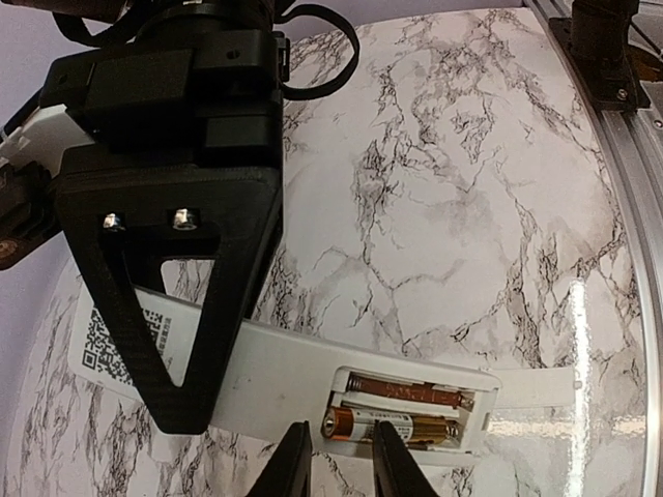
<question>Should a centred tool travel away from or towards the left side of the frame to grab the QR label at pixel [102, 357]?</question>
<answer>towards</answer>
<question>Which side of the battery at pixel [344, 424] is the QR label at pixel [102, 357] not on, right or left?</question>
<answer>right</answer>
